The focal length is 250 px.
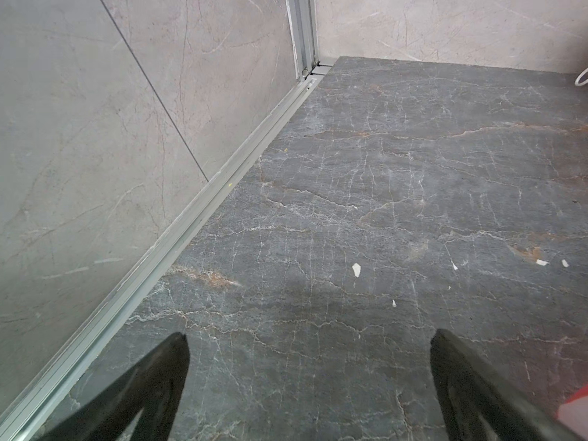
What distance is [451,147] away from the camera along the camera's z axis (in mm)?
244

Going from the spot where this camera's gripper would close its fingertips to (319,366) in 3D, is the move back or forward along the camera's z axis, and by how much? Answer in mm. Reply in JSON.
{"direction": "forward", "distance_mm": 62}

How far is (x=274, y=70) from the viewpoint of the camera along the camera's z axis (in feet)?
1.334

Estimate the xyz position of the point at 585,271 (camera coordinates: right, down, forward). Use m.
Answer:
(0.199, 0.033, 0.156)

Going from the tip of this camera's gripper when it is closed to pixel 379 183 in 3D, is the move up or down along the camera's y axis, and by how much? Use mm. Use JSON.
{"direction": "up", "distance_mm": 81}

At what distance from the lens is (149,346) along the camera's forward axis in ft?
0.620

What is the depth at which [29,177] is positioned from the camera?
0.661ft

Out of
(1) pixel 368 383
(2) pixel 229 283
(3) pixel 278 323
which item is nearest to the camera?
(1) pixel 368 383

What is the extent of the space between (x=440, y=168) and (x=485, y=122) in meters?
0.089

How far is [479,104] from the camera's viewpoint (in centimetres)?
27.6

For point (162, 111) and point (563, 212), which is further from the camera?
point (162, 111)

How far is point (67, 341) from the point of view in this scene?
10.17 inches

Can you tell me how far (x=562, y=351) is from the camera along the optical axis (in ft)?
0.447

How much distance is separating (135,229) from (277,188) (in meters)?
0.165

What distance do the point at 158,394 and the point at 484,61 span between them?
1.584 feet

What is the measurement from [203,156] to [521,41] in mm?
442

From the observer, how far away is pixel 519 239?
177 millimetres

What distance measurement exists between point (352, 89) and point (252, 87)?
0.494 ft

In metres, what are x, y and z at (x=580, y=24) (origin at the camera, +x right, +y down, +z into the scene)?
(0.340, -0.217, 0.263)

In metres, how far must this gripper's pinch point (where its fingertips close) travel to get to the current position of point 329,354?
0.075

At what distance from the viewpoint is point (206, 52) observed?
11.57 inches

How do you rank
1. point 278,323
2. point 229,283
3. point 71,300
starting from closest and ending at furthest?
point 278,323 → point 229,283 → point 71,300

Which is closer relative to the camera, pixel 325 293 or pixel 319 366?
pixel 319 366

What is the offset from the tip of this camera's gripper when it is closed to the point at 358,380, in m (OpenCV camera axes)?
(0.034, 0.043, 0.053)

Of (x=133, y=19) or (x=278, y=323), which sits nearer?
(x=278, y=323)

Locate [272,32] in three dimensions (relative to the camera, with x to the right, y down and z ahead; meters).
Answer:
(-0.032, -0.274, 0.378)

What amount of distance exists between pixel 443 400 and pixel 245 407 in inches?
4.58
